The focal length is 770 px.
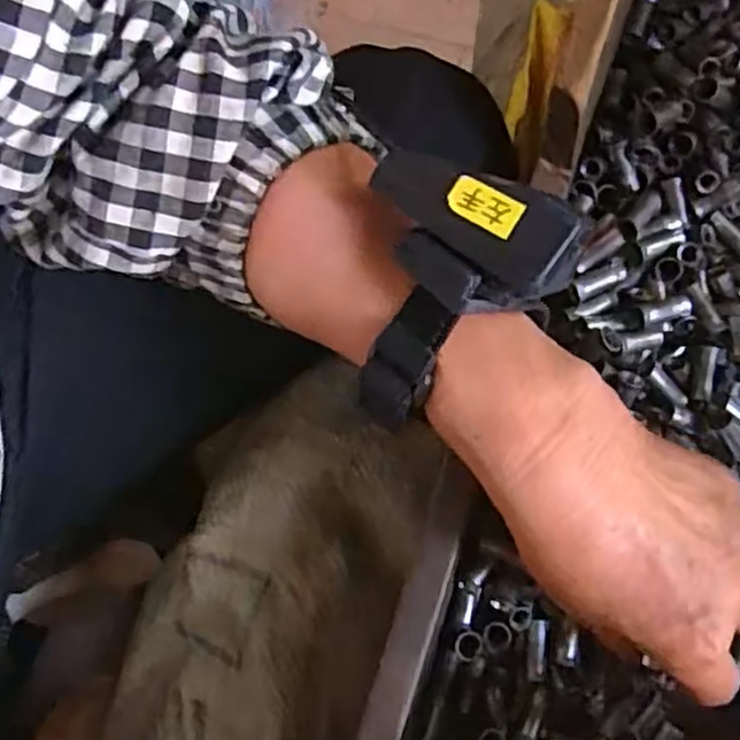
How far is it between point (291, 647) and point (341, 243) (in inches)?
7.65

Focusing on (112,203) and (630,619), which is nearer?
(630,619)

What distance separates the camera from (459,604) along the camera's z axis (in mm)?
326

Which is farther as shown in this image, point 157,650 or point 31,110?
point 157,650

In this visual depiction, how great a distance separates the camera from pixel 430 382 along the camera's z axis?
10.29 inches

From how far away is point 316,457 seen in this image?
37.6 centimetres

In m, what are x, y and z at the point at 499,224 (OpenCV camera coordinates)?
(0.041, -0.045, 0.238)

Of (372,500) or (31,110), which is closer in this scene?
(31,110)

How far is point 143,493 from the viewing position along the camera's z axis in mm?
494

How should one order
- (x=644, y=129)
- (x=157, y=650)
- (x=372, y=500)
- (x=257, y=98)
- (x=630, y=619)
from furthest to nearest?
(x=157, y=650), (x=372, y=500), (x=644, y=129), (x=257, y=98), (x=630, y=619)

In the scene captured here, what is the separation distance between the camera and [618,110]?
1.112 feet

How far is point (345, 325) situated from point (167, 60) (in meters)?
0.11

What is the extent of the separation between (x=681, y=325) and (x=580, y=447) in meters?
0.11

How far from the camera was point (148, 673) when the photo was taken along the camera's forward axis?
1.337ft

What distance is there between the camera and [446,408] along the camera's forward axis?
0.26 metres

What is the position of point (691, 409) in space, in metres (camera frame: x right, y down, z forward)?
(0.139, 0.017, 0.316)

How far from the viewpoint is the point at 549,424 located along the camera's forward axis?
0.25 m

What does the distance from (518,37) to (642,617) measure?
0.34 metres

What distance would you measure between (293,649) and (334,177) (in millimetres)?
215

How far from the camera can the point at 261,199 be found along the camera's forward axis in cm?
28.6

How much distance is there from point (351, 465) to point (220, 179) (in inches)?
5.94

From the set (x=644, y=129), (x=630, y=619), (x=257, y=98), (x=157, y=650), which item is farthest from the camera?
(x=157, y=650)

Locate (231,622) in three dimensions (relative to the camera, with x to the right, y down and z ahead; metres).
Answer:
(-0.062, 0.118, 0.375)
